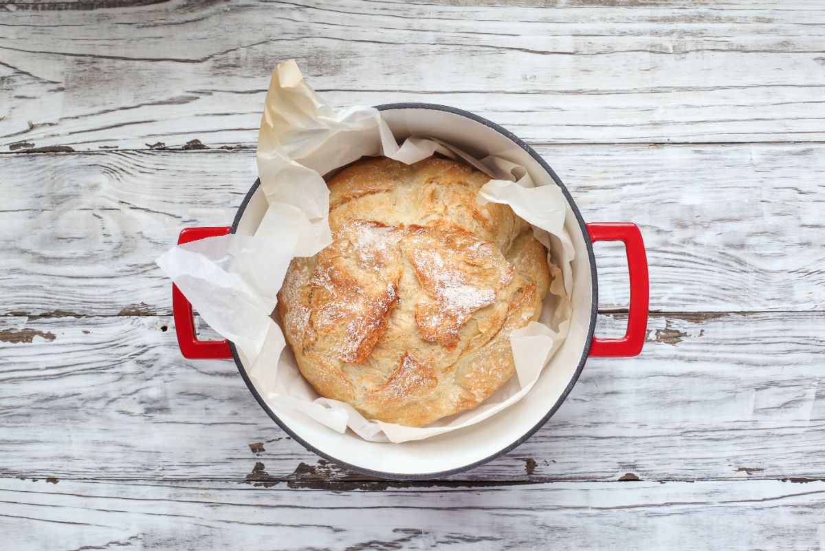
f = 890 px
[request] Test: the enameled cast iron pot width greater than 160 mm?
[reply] Yes
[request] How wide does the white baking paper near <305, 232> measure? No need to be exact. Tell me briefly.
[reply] Somewhere near 288 mm.
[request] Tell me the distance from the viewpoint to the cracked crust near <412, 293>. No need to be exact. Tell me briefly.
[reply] Somewhere near 647 mm.
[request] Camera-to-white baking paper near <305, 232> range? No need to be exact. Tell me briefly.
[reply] Approximately 636 mm.
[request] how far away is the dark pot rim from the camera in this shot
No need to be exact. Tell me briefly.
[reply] Close to 605 mm.
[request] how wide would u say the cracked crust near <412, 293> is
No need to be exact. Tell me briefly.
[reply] Maybe 193 mm.
